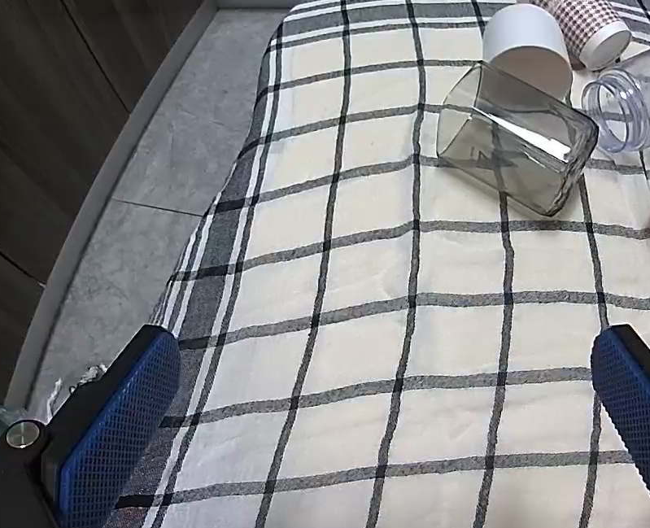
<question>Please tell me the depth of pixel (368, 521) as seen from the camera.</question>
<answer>254 mm</answer>
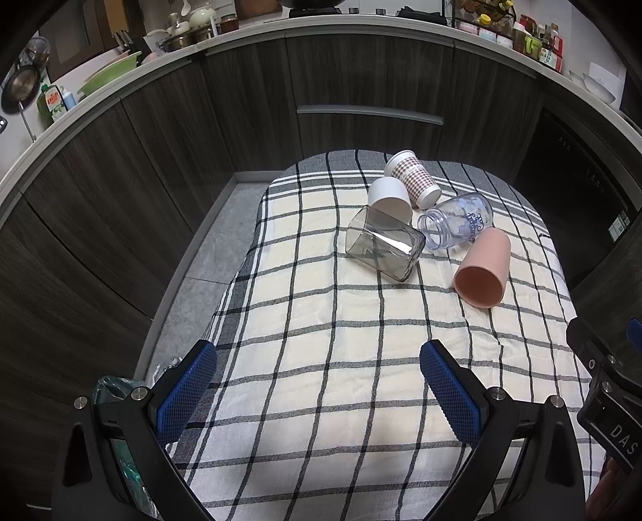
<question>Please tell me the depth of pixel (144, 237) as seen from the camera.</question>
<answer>686 mm</answer>
